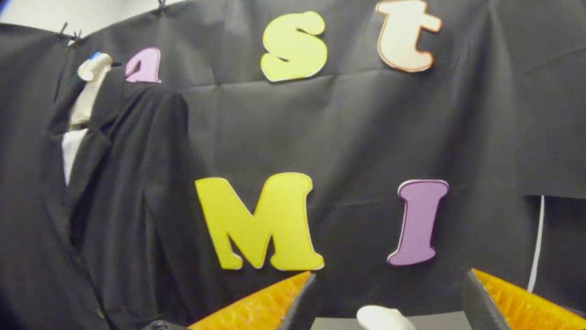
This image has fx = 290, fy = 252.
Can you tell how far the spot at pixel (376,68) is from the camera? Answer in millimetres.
723
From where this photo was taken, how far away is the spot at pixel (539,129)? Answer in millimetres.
498
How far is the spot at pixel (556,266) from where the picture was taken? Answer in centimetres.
49.5
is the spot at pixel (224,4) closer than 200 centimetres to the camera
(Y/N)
Y
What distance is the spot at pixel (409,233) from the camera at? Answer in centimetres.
74.6
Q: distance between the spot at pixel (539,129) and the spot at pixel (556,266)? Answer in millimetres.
454
